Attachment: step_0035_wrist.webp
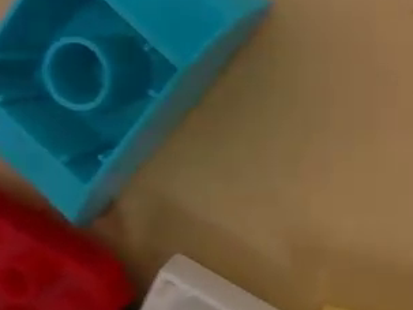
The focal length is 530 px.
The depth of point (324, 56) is 10.9cm.
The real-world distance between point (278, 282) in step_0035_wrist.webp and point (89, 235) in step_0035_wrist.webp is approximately 4.9cm.
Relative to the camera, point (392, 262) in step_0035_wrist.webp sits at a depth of 11.3cm.
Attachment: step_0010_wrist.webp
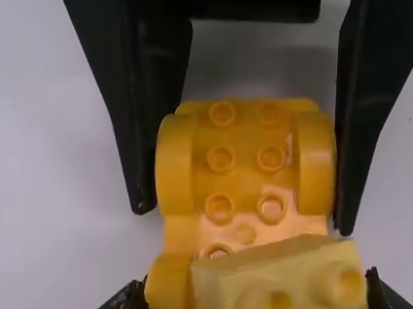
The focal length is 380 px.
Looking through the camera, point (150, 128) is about 12.3cm away.
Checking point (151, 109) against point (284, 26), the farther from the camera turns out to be point (284, 26).
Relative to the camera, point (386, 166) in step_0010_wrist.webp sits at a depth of 14.1cm.
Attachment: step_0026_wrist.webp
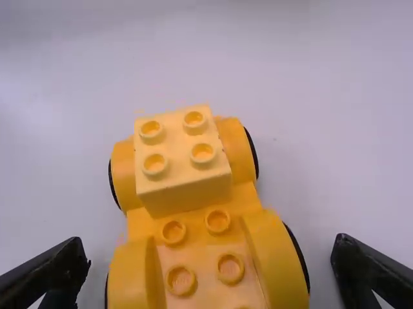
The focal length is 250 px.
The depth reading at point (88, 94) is 18.0cm.
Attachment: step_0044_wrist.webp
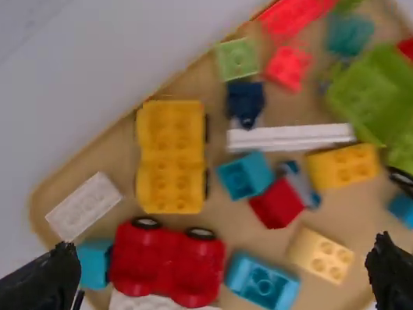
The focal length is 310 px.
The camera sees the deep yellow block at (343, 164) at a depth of 26.3cm.
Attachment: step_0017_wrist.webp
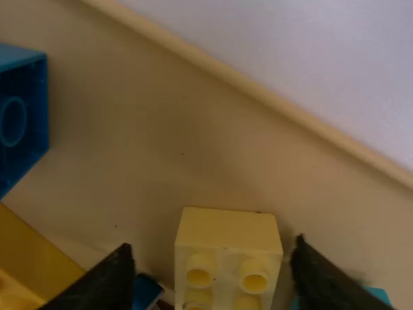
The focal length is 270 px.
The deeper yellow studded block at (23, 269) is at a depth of 9.4cm.
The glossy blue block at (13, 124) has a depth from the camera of 7.0cm.
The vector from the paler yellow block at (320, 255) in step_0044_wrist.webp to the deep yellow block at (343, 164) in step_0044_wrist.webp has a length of 8.2cm.
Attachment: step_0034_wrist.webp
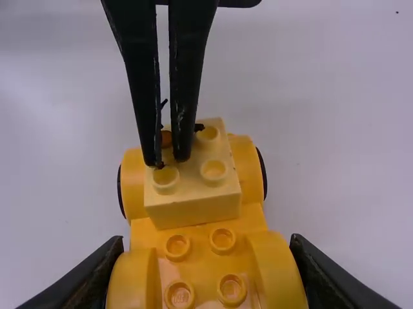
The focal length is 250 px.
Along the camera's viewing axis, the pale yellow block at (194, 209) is 8.6cm out.
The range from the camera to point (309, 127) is 15.7cm.
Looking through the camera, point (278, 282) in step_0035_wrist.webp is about 12.3cm away.
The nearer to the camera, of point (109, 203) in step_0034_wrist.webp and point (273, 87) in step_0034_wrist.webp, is point (109, 203) in step_0034_wrist.webp.
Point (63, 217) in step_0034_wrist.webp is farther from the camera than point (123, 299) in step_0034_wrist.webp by 5.6cm.
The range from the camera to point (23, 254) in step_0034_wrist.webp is 11.2cm.
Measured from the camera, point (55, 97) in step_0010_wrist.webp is 16.8cm away.
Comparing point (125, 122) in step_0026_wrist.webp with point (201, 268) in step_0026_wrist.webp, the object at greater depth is point (125, 122) in step_0026_wrist.webp.
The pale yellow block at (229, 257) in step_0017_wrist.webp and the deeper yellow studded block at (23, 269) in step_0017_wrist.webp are 7.5cm apart.
